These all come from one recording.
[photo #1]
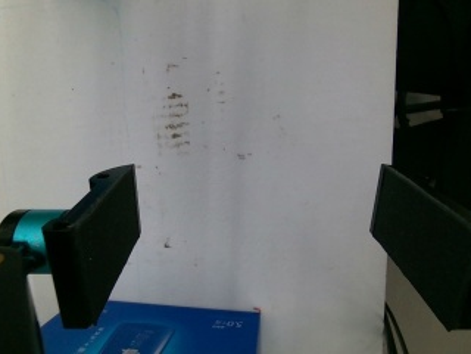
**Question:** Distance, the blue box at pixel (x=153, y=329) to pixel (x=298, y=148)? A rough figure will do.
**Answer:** 0.26 m

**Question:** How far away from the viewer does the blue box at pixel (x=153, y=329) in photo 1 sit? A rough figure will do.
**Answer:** 0.35 m

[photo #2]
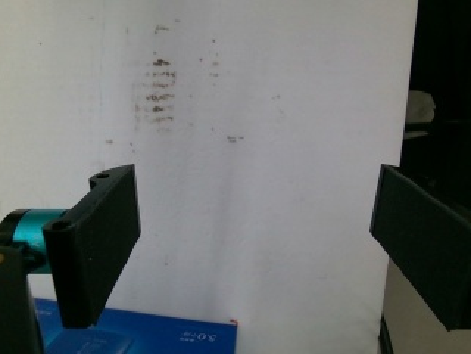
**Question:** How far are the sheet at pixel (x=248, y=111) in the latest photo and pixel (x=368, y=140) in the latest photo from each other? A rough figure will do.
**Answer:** 0.12 m

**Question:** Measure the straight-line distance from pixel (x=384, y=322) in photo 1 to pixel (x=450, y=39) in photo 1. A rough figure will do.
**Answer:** 0.39 m

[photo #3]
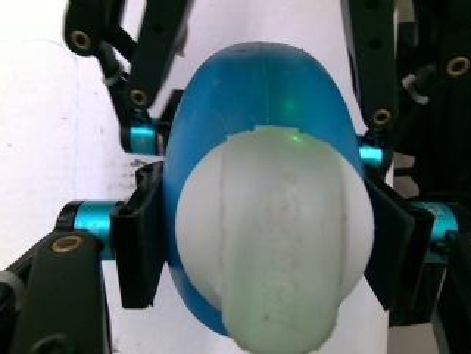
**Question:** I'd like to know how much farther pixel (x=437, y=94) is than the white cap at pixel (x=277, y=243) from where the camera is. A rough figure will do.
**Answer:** 0.38 m

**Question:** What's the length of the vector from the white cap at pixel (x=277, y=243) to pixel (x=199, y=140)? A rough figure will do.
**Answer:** 0.04 m

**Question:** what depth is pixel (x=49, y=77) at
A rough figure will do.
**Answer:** 0.30 m

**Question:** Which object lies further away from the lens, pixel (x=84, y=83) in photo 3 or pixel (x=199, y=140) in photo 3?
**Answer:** Pixel (x=84, y=83) in photo 3

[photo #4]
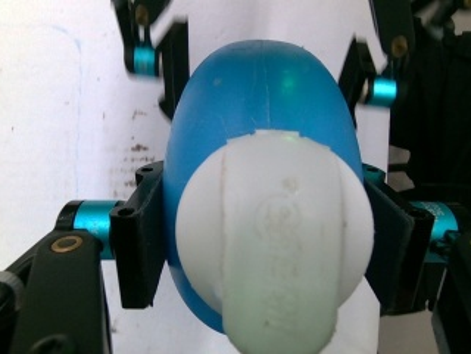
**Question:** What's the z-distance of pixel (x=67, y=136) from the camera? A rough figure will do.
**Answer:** 0.31 m

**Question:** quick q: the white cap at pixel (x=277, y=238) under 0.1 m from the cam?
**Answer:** Yes

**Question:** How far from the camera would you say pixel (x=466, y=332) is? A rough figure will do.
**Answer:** 0.06 m

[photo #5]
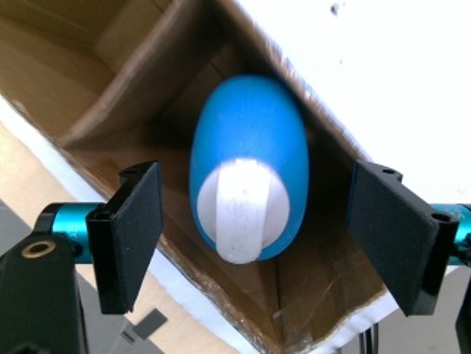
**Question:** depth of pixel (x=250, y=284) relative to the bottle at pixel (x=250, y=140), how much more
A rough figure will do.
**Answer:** 0.07 m

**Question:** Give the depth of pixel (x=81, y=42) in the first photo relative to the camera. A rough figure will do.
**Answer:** 0.37 m

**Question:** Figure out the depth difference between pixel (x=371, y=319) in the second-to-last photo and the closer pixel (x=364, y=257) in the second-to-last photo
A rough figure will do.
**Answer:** 0.24 m

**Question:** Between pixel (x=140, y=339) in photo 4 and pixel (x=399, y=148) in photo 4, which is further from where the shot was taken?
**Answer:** Pixel (x=399, y=148) in photo 4

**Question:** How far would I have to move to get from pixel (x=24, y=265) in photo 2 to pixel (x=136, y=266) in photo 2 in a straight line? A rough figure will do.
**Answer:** 0.28 m

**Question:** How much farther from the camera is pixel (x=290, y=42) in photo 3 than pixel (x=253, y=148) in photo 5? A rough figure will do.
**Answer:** 0.18 m

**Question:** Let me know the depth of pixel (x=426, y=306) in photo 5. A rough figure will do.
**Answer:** 0.08 m

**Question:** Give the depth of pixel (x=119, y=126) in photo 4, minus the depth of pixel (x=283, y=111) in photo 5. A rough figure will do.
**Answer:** 0.17 m

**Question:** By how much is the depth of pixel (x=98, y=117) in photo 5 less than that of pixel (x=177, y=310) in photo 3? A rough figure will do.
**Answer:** 0.17 m

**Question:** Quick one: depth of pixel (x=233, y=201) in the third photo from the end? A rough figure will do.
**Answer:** 0.06 m

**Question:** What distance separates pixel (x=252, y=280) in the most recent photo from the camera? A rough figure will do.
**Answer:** 0.19 m

